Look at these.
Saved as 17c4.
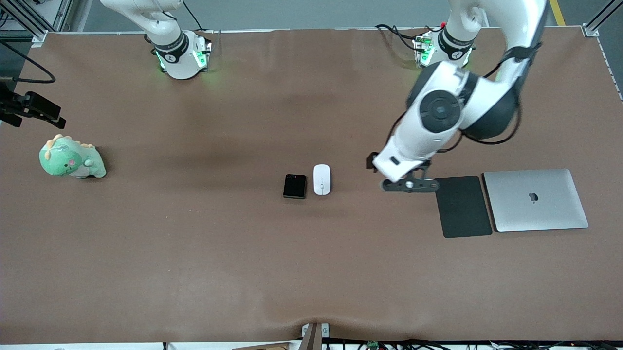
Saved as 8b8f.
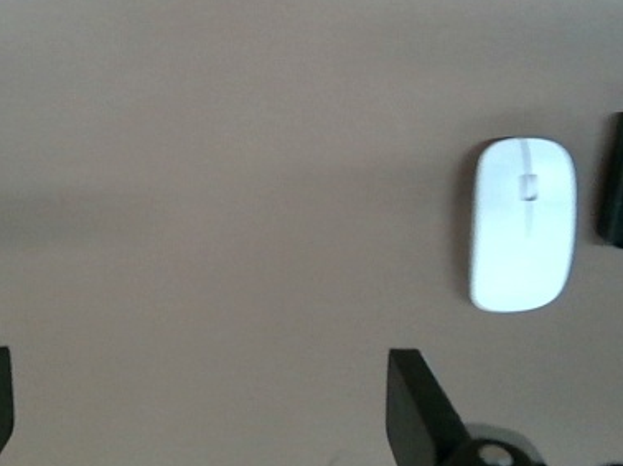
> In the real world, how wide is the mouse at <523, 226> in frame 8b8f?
0.060m
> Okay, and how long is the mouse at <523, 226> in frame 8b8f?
0.108m
